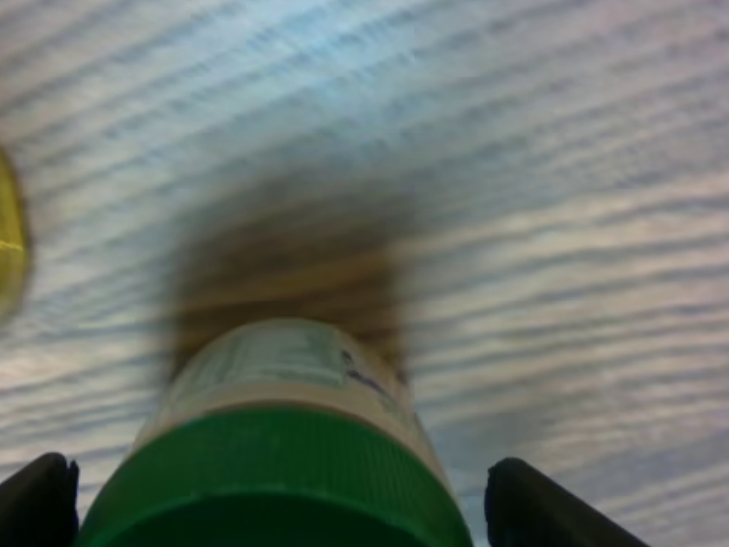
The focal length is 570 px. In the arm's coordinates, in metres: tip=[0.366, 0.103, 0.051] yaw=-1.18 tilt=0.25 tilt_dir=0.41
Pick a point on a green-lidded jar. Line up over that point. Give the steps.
Green-lidded jar: at (277, 491)
Where the gripper would land: (296, 485)
Gap right in the image ≈ -0.003 m
Gap up in the image ≈ 0.012 m
Image right, in the arm's axes = (cos(yaw), sin(yaw)) = (cos(-1.18), sin(-1.18)) = (0.381, -0.925)
Image up, in the arm's axes = (-sin(yaw), cos(yaw)) = (0.925, 0.381)
Move = gap right × image right + gap up × image up = -0.003 × (0.381, -0.925) + 0.012 × (0.925, 0.381) = (0.010, 0.007) m
Target = tip + move = (0.366, 0.103) + (0.010, 0.007) = (0.376, 0.110) m
Length of the move = √(0.010² + 0.007²) = 0.012 m
Already lined up (within 0.02 m)? 0.012 < 0.02, so yes
